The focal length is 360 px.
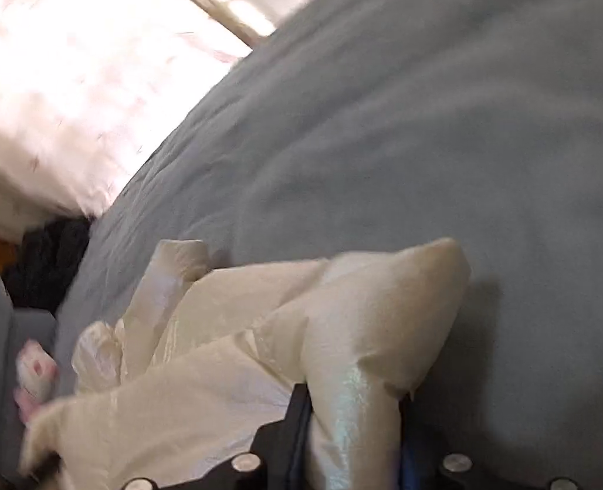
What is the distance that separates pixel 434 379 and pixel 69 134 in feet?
4.725

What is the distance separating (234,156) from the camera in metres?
0.463

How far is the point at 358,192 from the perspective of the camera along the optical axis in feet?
0.812

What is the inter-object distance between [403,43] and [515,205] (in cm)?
26.5

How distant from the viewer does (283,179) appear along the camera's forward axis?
33.5cm

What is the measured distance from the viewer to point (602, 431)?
79mm

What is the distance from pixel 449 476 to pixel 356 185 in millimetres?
214

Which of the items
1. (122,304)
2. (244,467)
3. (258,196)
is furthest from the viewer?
(122,304)

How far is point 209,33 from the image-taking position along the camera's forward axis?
962 mm

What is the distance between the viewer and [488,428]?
0.365ft

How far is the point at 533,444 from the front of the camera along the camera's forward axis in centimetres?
9.6

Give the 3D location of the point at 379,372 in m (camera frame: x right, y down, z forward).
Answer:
(0.022, 0.036, 0.096)

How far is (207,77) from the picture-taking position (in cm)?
106.2

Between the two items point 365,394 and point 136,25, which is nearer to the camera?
point 365,394

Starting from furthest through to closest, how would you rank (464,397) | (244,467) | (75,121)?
1. (75,121)
2. (464,397)
3. (244,467)

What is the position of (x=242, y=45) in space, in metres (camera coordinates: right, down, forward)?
(-0.201, -0.630, 1.004)

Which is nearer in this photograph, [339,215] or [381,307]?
[381,307]

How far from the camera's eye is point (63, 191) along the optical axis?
1.264m

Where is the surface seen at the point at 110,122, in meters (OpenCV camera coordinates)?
(-0.689, -0.455, 1.115)

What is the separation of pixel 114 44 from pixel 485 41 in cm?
113.4

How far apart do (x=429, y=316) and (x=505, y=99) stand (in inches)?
6.84

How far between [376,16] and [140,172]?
92.7 centimetres

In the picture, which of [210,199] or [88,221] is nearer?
[210,199]
